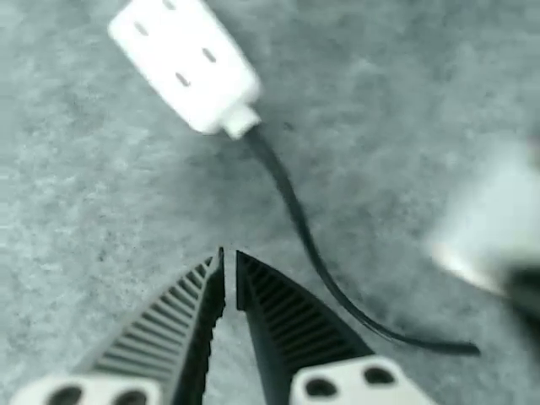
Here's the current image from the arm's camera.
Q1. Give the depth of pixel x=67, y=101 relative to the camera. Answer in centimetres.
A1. It's about 13.3 centimetres away.

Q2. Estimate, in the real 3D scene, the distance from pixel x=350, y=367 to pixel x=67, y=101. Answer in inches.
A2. 4.8 inches or so.

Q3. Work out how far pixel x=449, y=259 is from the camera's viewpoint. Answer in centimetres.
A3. 12.9 centimetres, roughly.

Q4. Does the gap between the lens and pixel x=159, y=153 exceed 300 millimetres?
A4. no

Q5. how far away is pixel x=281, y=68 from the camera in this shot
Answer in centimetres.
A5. 12.4 centimetres, roughly.

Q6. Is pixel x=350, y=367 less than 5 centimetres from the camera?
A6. no

